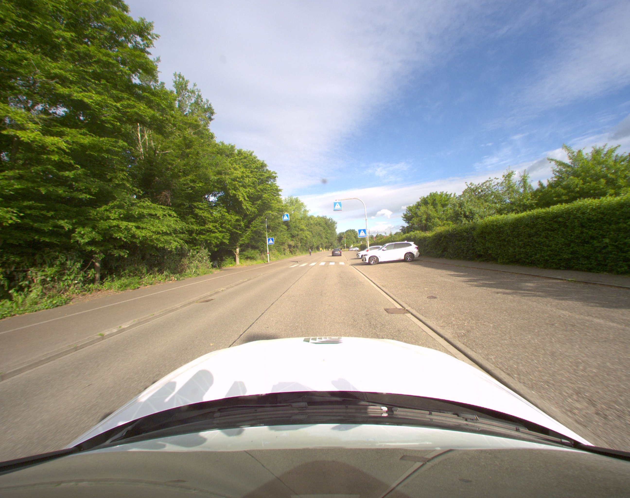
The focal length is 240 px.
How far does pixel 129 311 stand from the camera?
724 cm

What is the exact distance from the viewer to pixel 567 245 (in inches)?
336

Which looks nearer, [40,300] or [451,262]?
[40,300]

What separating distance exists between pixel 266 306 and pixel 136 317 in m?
3.48

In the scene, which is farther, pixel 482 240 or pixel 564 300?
pixel 482 240

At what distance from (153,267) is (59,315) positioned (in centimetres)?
783

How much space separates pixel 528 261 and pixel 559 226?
2035 mm

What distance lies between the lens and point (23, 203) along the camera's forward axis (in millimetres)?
7403

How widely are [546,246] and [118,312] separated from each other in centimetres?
1530

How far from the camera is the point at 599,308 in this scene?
469 cm

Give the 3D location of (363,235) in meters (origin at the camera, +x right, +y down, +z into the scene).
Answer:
(4.16, -1.15, 22.23)

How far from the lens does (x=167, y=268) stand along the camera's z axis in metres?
13.6

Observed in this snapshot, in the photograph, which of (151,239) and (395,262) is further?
(395,262)

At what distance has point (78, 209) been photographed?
1007 centimetres

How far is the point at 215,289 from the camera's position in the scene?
10.7 meters

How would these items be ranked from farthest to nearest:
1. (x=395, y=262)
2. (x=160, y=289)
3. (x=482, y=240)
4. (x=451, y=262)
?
1. (x=395, y=262)
2. (x=451, y=262)
3. (x=482, y=240)
4. (x=160, y=289)

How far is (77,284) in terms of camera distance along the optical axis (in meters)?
9.24

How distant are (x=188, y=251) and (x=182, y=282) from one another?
15.5ft

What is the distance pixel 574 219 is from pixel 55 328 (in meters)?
15.7

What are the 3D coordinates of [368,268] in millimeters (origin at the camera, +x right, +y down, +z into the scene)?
(3618, 1506, 17404)

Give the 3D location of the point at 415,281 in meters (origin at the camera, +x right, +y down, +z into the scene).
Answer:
(3.98, 1.38, 9.73)

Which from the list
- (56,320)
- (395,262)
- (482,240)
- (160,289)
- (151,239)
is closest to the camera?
(56,320)

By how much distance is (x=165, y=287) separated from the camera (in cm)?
1202
